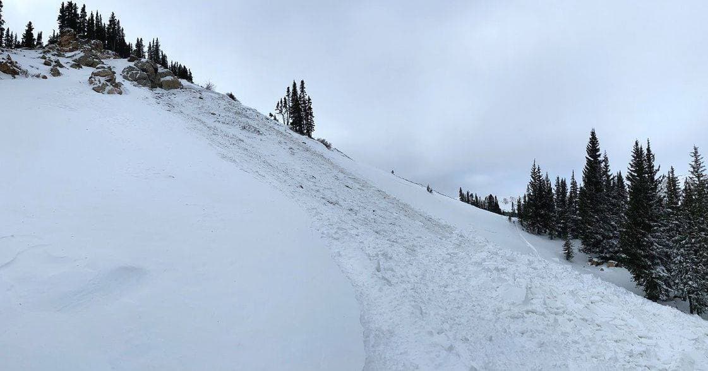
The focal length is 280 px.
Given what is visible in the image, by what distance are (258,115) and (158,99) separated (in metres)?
10.7

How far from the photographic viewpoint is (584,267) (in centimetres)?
3139

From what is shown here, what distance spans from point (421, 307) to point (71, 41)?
65.8m

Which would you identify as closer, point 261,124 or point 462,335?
point 462,335

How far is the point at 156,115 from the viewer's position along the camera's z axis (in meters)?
20.8

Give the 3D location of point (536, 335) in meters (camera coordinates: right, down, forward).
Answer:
(4.84, 3.98, 7.32)

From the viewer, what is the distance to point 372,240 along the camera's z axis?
12.5 meters

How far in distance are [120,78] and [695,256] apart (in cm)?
5501

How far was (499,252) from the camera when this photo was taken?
14.9m

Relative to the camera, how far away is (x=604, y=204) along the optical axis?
1459 inches

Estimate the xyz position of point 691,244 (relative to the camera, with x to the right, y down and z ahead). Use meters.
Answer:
(27.10, 4.74, 22.11)

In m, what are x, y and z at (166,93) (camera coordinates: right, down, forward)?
(-21.16, -10.37, 31.11)

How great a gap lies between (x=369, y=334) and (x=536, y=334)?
4.60 metres

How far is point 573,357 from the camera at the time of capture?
6.57 m

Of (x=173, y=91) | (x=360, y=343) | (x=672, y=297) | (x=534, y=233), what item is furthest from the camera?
(x=534, y=233)

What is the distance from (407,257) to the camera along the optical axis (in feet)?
38.2

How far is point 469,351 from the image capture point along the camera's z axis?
21.2ft

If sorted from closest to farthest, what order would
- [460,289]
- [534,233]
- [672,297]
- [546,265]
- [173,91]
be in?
[460,289] < [546,265] < [672,297] < [173,91] < [534,233]

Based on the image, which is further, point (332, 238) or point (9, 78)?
point (9, 78)

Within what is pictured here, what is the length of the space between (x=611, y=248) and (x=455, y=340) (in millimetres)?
38884

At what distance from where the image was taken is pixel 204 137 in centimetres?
1945

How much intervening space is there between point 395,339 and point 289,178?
12962mm

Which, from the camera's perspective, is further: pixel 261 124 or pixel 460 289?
pixel 261 124
